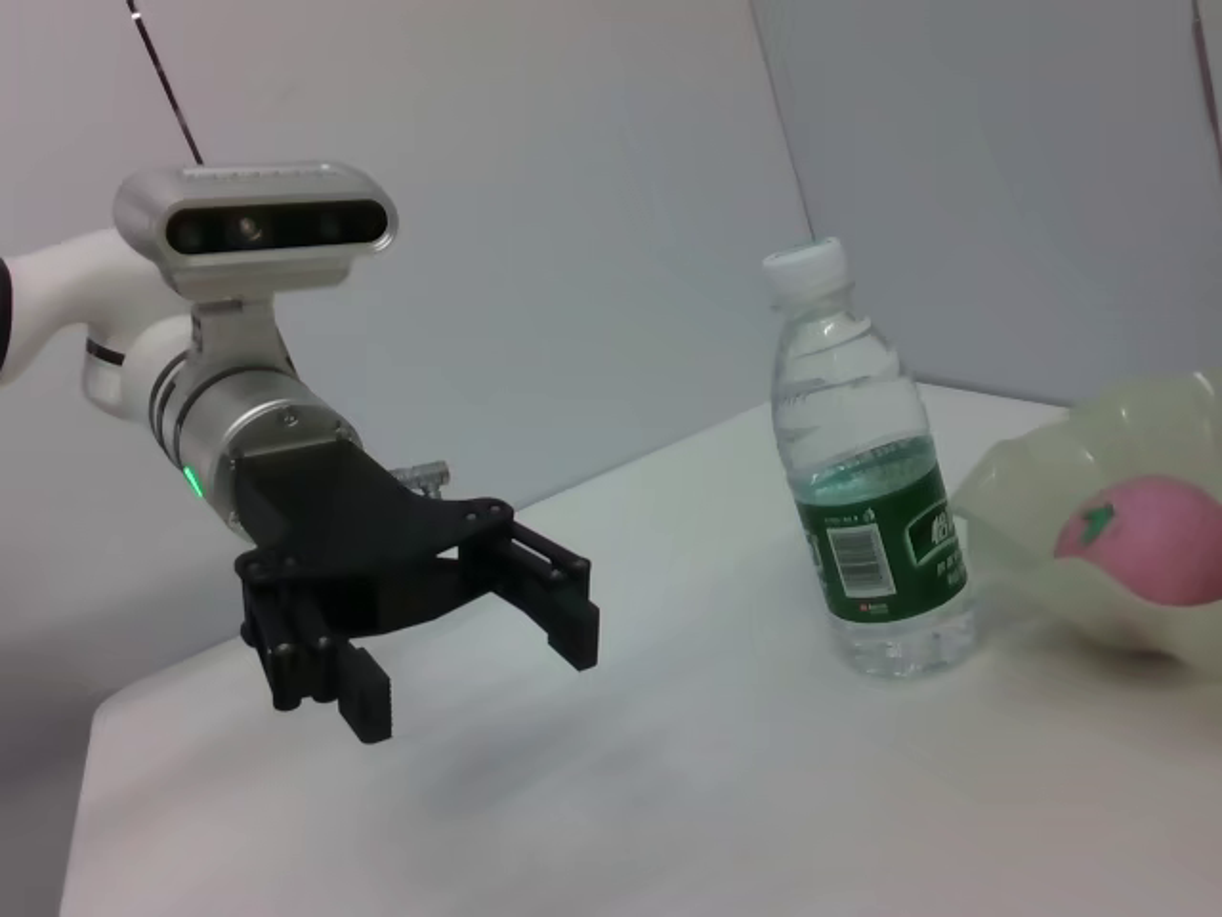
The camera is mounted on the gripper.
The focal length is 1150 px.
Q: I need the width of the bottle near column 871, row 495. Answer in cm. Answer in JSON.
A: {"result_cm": 5.8}
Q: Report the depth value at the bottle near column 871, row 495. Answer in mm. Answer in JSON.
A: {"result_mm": 449}
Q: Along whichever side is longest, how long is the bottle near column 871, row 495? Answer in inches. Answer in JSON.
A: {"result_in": 7.1}
